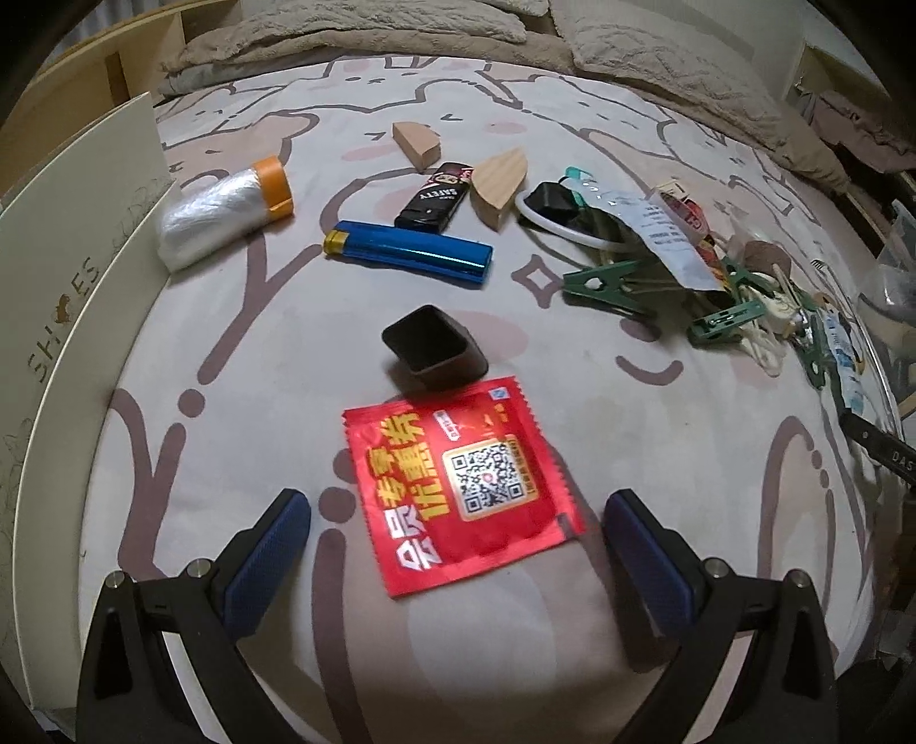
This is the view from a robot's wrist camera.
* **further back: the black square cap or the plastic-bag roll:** plastic-bag roll
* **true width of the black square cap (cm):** 3
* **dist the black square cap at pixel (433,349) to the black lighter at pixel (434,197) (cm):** 12
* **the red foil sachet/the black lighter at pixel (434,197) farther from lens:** black lighter
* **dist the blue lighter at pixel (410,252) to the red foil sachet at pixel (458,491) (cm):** 11
